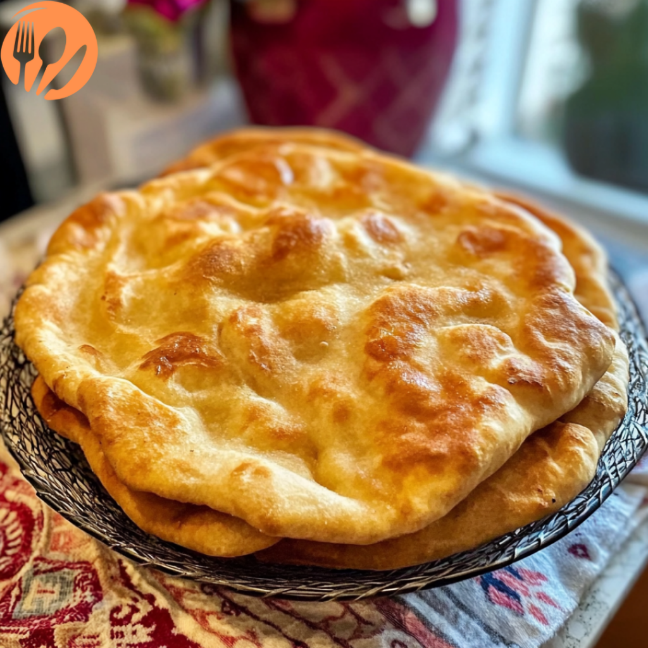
sensor-to-golden brown flatbread at (311,338) distance ... 17.1 in
range the golden brown flatbread at (311,338) to the bottom flatbread at (500,492) ... 4.0 in
the bottom flatbread at (500,492) observed depth ... 15.7 in
more remote of the surface at (16,393) and the surface at (317,176) ... The surface at (317,176)
the surface at (556,311) observed depth ... 17.2 in
depth at the surface at (336,366) ... 16.8 in
est. distance the surface at (556,311) to the surface at (336,366) ... 3.8 in
